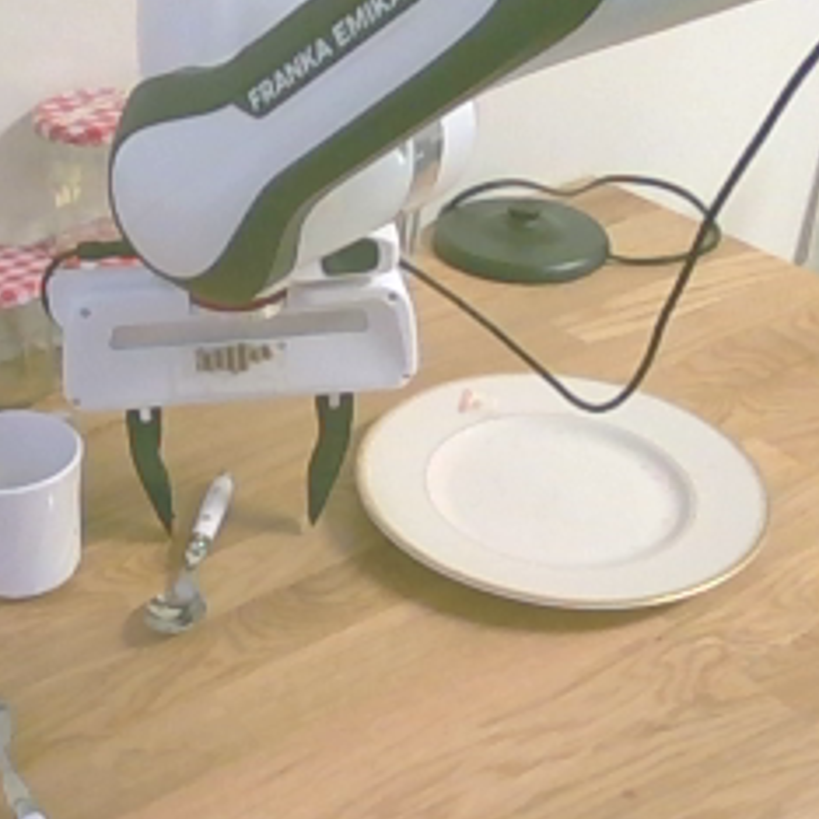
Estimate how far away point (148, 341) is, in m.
0.76
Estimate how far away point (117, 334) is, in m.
0.75
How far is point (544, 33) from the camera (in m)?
0.45
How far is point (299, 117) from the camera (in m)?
0.51
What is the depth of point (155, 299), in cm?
73.9
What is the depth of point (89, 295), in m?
0.74
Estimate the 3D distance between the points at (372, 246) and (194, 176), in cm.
18.9
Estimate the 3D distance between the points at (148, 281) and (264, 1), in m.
0.17
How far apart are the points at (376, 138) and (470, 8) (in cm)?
5.9
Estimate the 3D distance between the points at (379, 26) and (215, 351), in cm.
30.1
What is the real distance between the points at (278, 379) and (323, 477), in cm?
7.9
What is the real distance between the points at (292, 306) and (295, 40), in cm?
25.3
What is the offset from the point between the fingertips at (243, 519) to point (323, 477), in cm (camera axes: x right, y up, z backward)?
4.8, 2.5, 2.9
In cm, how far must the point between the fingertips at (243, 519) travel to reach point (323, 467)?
6.6
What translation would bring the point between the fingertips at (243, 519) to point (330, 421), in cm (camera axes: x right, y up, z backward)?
5.0, 5.6, 5.2
